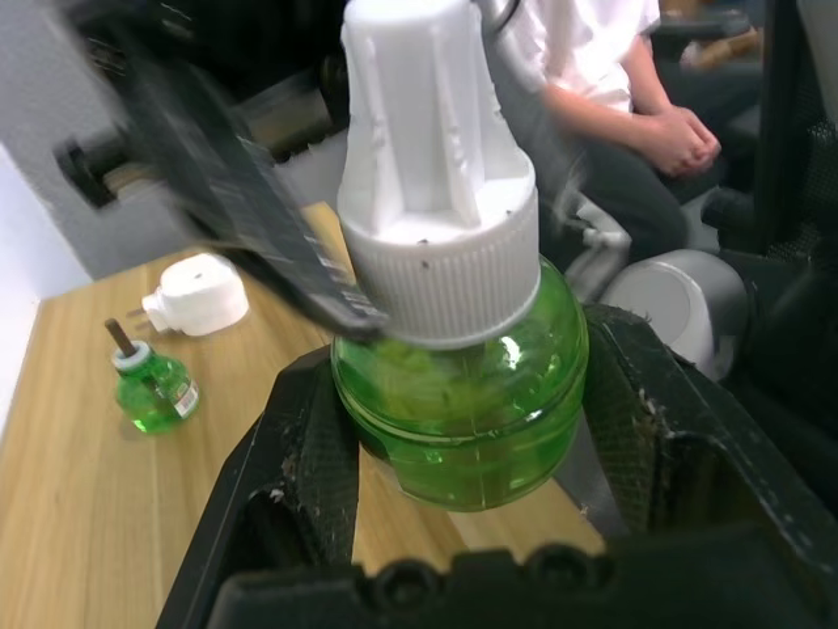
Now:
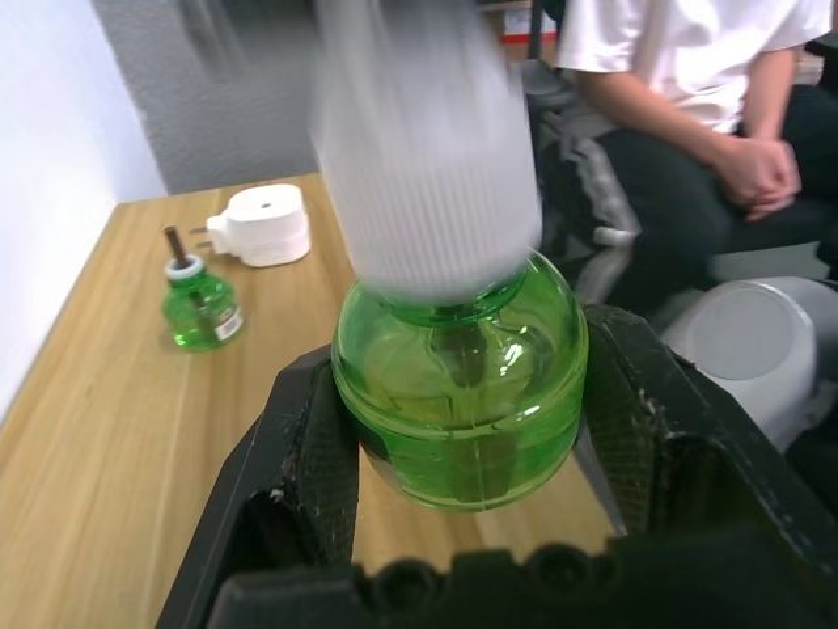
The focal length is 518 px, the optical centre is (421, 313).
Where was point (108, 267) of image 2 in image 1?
[47, 368]
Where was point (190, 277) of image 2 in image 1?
[139, 362]
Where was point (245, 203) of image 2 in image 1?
[177, 278]
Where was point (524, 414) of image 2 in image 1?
moved
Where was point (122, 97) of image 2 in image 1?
[23, 192]
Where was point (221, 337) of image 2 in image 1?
[182, 413]
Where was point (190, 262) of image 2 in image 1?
[136, 348]
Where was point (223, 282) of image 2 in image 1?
[171, 359]
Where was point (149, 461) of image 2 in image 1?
[137, 551]
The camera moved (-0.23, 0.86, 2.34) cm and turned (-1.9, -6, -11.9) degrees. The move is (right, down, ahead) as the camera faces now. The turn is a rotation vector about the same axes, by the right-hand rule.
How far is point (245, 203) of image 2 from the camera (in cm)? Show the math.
In image 1: (177, 278)
Lens distortion: small
Without the rotation = (177, 278) rotated by (1.9, 6, 11.9) degrees = (253, 220)
Parallax in y = 220 - 203 = 17 px
Pixels from centre = 220 - 313 = -93 px
Depth = (focal length * move down - pixels from centre * move ahead) / parallax = (518 * 0.86 - (-93) * 2.34) / 17 = (445.48 - (-217.62)) / 17 = 663.1 / 17 = 39.0 cm
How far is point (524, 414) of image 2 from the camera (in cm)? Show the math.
In image 1: it moved, so can't triangulate
Depth ≈ 7.8 cm
